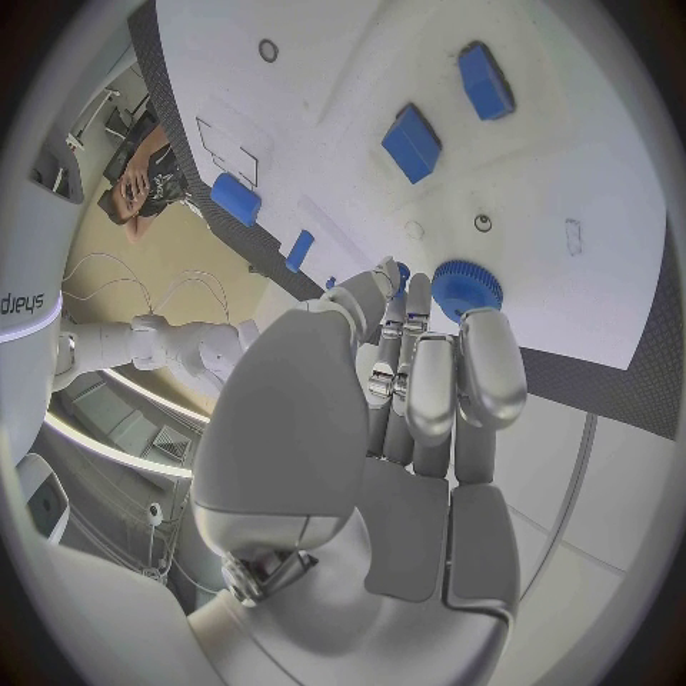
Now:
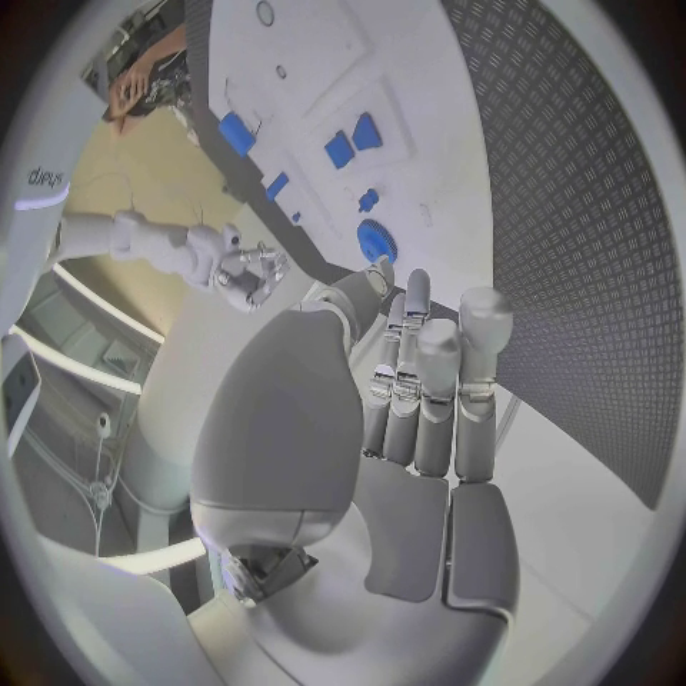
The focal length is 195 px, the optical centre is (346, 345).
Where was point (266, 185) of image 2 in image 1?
[286, 253]
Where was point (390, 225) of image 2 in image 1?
[490, 262]
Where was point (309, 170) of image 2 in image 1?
[341, 214]
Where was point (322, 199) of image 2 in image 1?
[366, 251]
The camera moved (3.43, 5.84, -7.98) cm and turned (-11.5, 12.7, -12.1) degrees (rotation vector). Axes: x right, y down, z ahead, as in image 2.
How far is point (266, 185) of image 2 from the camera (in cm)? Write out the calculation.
In image 1: (286, 253)
Lens distortion: too large to triangulate
Estimated depth ≈ 31.4 cm
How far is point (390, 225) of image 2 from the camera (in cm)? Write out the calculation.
In image 1: (490, 262)
Lens distortion: too large to triangulate
Estimated depth ≈ 20.0 cm
